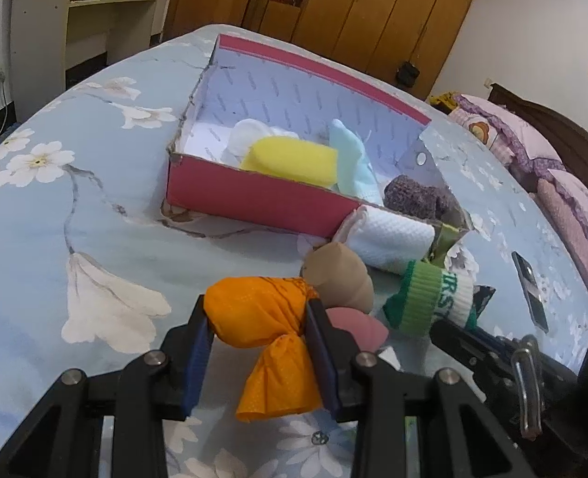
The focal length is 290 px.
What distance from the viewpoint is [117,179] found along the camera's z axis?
0.584 feet

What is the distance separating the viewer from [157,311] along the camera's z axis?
138 mm

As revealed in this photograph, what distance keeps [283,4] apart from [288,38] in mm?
380

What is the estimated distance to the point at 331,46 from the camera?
90.80 inches

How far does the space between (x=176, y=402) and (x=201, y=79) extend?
25.2 centimetres

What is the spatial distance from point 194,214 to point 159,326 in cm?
8.8

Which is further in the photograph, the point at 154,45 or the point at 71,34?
the point at 154,45

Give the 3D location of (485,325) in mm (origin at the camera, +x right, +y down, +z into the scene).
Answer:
(209, 92, 243)

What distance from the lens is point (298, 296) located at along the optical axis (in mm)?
115

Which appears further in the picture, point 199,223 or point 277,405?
point 199,223

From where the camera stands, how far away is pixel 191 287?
0.511 ft

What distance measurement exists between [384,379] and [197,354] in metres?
0.06

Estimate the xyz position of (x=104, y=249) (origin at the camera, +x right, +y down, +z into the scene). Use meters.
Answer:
(-0.113, 0.007, 0.143)

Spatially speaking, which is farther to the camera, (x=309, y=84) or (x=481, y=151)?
(x=481, y=151)

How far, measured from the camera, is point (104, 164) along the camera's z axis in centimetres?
18.1

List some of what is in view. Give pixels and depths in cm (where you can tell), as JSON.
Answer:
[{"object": "phone", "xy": [530, 288]}, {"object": "pink cardboard box", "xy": [250, 198], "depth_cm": 18.7}, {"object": "yellow sponge", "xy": [292, 154], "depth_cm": 17.0}, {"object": "light blue cloth", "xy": [354, 161], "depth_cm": 22.9}]

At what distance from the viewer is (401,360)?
0.18m

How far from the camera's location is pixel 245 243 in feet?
0.64
